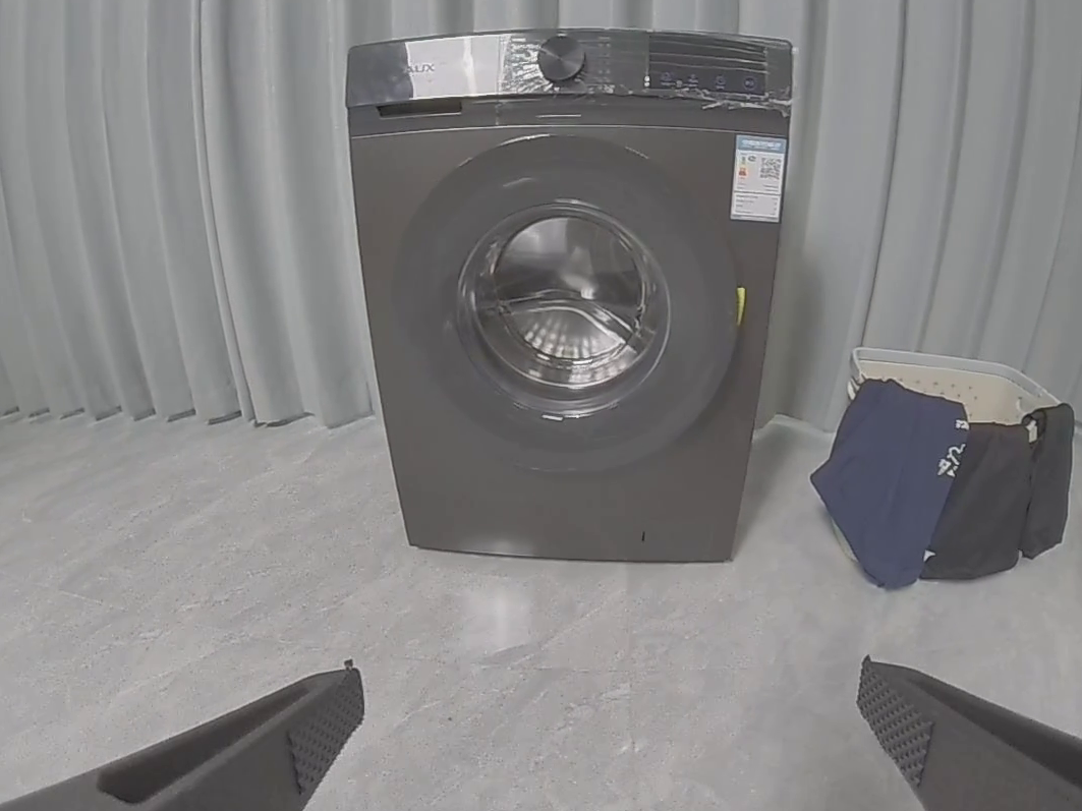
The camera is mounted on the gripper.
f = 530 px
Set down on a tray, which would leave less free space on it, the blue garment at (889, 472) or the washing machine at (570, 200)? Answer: the washing machine
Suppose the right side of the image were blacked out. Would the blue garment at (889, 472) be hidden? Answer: yes
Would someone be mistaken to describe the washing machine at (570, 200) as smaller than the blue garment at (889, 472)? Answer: yes
